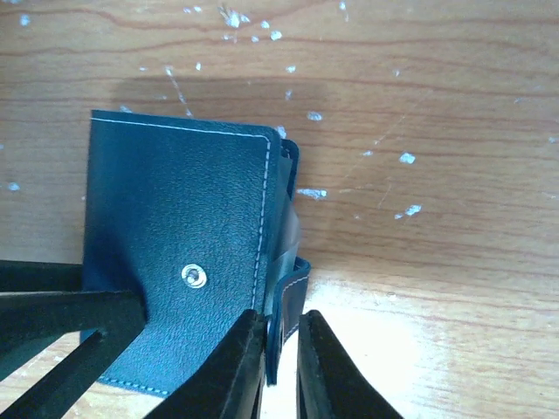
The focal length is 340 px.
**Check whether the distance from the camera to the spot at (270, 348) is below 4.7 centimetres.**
No

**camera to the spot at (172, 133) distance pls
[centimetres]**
10.9 centimetres

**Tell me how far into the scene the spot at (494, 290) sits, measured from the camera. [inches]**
4.5 inches

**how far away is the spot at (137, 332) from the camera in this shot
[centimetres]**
12.1 centimetres

